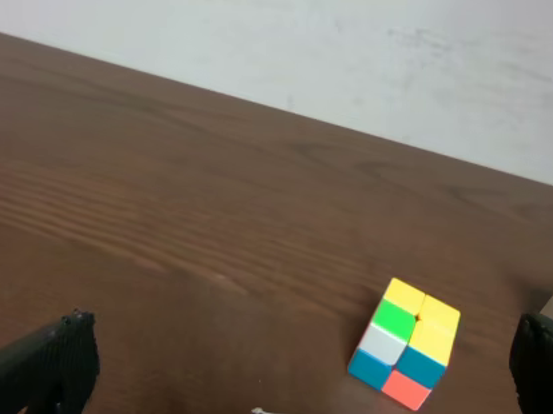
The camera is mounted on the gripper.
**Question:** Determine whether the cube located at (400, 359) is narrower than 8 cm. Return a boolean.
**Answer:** True

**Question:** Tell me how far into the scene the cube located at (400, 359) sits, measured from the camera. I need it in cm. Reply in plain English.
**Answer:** Approximately 26.0 cm.

